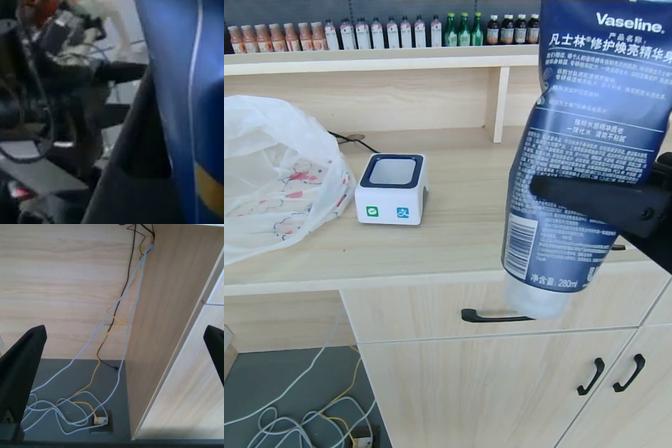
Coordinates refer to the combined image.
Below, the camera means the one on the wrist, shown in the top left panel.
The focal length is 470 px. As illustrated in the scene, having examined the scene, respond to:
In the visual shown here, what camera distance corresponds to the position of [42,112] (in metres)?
0.575

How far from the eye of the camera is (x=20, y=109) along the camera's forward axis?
1.886 feet

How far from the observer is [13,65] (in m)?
0.555

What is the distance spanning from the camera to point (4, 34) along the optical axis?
1.767 ft

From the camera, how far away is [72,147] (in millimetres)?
592

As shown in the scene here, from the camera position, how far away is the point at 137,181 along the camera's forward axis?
0.080 metres

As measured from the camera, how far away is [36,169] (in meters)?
0.610

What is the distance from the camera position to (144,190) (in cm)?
7.9
